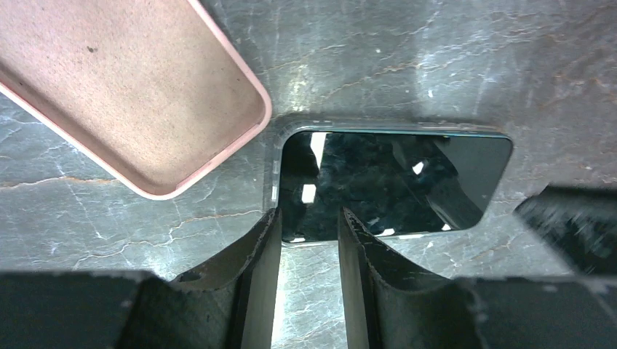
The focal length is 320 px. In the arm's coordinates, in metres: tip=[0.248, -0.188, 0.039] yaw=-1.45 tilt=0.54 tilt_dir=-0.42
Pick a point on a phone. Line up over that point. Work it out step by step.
Phone: pixel (414, 182)
Spot straight below the gripper: (296, 191)
Error right in the image: about 0.074 m
Error up in the image: about -0.004 m
Image right, in the arm's axes = (cos(yaw), sin(yaw)) = (cos(-1.45), sin(-1.45)) = (0.121, -0.993)
Image up, in the arm's axes = (-sin(yaw), cos(yaw)) = (0.993, 0.121)
Move = error right * image right + error up * image up = 0.074 * (0.121, -0.993) + (-0.004) * (0.993, 0.121) = (0.005, -0.074) m
New position = tip + move = (0.248, -0.188) + (0.005, -0.074) = (0.253, -0.262) m
Length of the move = sqrt(0.005^2 + (-0.074)^2) = 0.074 m
Lined up already (within 0.02 m)? 0.074 >= 0.02, so no
